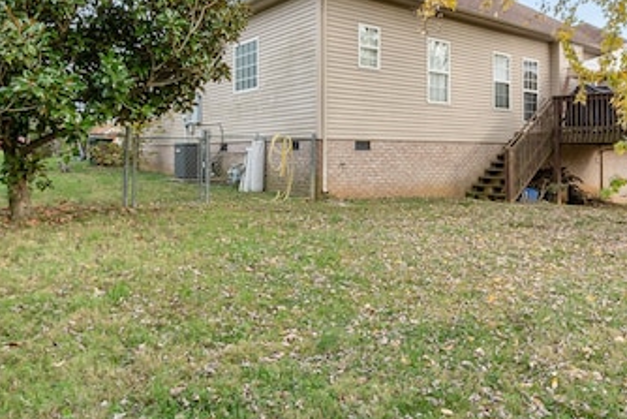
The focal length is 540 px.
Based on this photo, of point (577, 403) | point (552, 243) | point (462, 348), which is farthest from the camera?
point (552, 243)

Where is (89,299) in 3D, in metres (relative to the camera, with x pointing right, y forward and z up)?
(-1.76, 4.55, -0.69)

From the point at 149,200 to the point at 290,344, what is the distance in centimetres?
674

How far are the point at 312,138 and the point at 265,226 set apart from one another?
366 cm

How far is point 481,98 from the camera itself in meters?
13.2

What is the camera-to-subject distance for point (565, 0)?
7.83 meters

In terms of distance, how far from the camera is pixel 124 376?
11.1 feet

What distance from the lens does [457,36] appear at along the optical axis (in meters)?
12.5

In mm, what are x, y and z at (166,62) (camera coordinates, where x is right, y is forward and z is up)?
(-1918, 7131, 1951)

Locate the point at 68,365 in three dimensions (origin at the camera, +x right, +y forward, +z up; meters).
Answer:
(-1.46, 3.50, -0.92)

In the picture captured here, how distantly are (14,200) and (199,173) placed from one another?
7.14 meters

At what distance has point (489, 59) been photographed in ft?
43.4

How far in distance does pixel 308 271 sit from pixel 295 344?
5.50 ft

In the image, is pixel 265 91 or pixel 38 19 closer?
pixel 38 19

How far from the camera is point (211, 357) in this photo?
3633 mm

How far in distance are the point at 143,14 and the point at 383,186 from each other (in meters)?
6.54

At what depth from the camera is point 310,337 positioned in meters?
3.98

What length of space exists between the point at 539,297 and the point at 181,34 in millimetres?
5138

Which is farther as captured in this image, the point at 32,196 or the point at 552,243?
the point at 32,196

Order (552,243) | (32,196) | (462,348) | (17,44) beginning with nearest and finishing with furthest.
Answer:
(462,348) → (17,44) → (552,243) → (32,196)

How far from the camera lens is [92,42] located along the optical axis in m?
6.99

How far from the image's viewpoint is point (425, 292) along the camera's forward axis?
4944mm

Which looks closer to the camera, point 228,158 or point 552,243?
point 552,243
